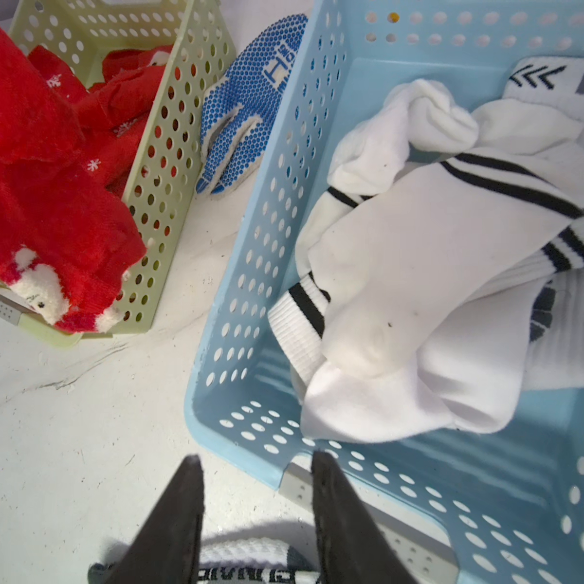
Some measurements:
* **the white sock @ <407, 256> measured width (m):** 0.070
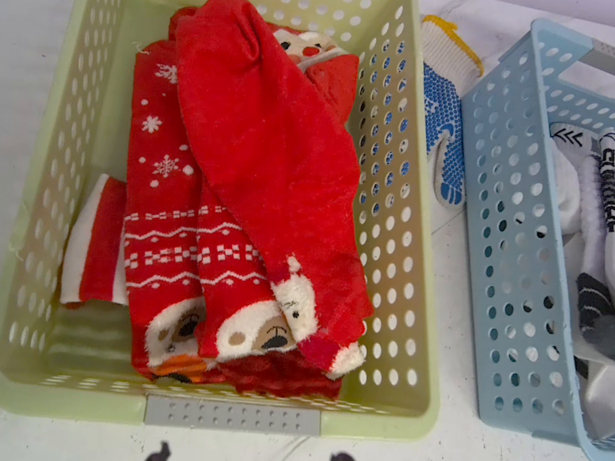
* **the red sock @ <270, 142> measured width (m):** 0.078
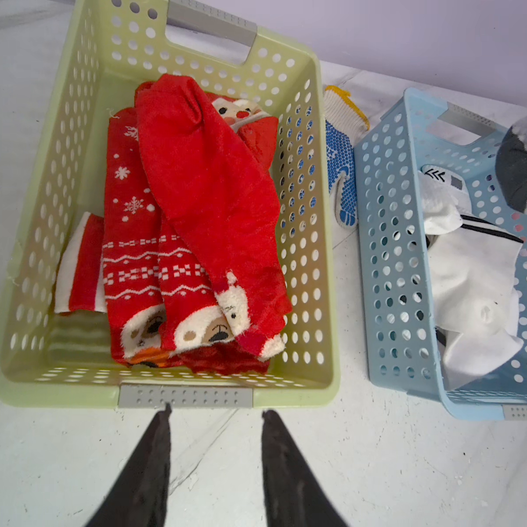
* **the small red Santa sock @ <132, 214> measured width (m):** 0.041
